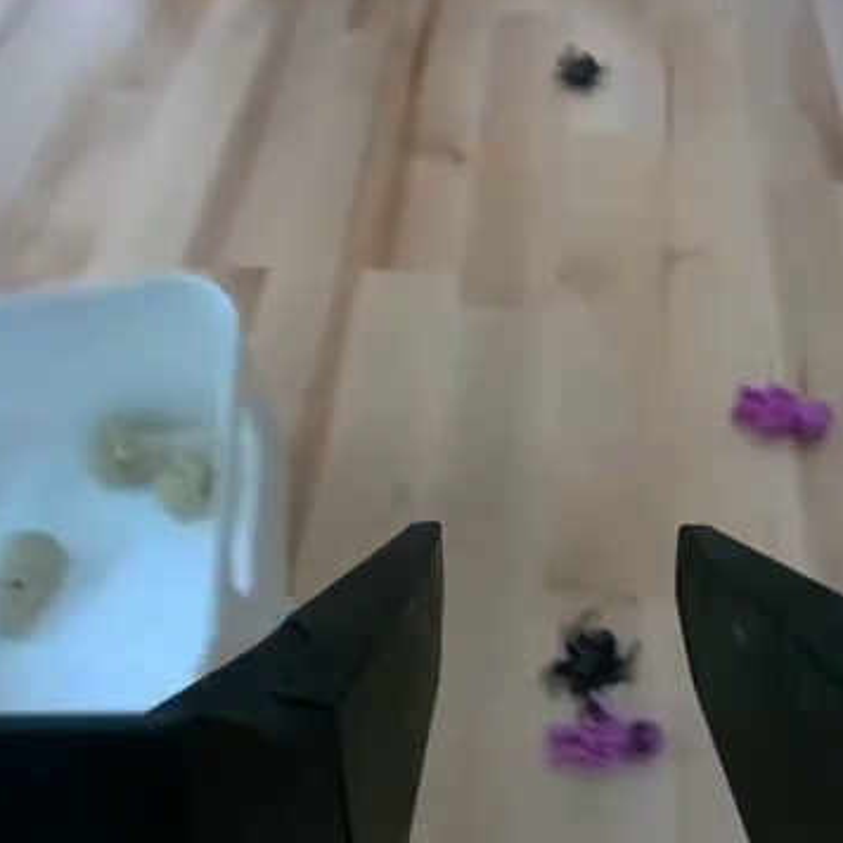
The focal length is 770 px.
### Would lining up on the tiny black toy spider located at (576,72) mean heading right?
yes

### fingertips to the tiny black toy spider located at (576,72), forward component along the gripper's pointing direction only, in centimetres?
34.2 centimetres

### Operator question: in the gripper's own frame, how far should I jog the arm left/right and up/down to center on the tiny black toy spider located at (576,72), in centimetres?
right 3.3 centimetres, up 9.2 centimetres

